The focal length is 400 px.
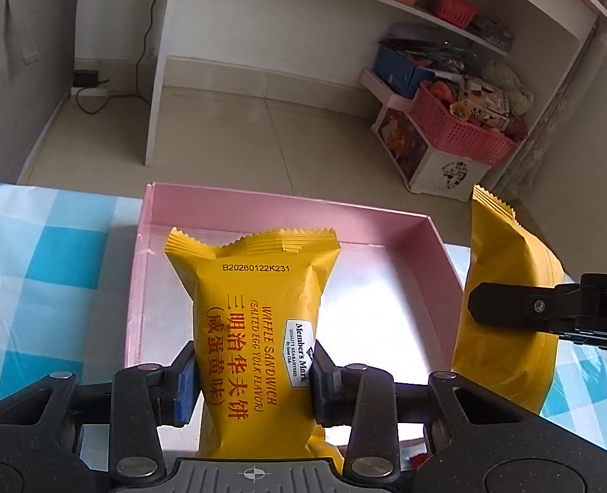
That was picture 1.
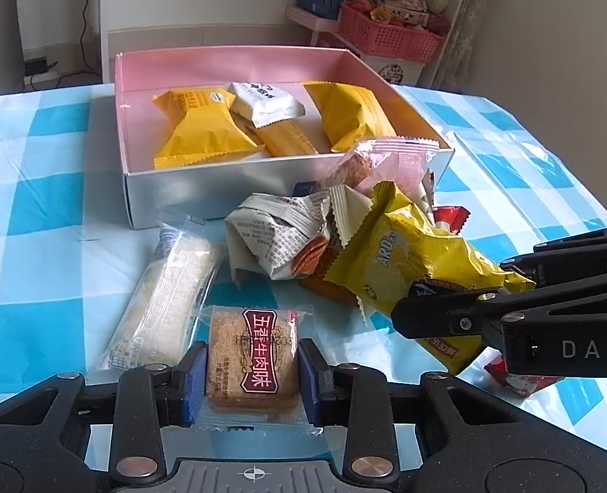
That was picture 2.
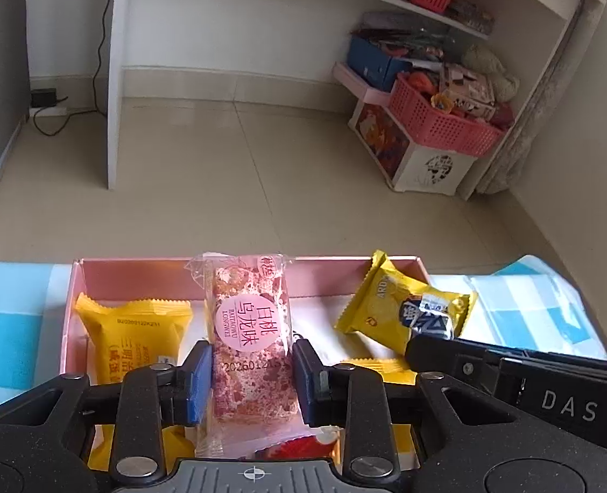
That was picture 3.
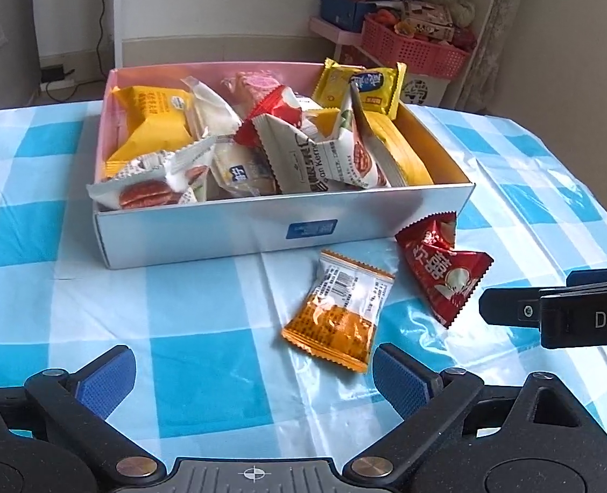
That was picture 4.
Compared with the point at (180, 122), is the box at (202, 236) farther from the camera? No
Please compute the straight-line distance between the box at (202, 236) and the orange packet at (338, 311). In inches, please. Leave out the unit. 3.5
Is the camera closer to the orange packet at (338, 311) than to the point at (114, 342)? No
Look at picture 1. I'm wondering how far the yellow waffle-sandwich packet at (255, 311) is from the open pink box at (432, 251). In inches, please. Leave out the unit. 10.3
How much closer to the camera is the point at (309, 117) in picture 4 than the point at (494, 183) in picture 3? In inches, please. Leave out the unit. 30.3
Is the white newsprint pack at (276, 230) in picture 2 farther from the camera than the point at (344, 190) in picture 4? No
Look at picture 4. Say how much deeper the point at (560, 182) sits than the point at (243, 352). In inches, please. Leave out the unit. 8.7
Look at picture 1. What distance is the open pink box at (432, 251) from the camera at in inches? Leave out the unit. 13.8
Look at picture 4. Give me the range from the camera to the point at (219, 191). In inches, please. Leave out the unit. 9.2
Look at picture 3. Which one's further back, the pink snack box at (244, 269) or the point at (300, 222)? point at (300, 222)
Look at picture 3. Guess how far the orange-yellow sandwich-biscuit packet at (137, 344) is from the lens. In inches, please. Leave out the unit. 7.8
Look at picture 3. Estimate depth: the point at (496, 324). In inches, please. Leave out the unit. 14.2
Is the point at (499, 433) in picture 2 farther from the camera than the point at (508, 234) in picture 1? No
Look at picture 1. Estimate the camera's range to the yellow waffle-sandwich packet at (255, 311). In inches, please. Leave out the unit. 5.0
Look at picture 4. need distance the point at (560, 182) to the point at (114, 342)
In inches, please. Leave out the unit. 19.8
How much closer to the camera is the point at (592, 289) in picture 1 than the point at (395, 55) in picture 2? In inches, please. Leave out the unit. 37.9
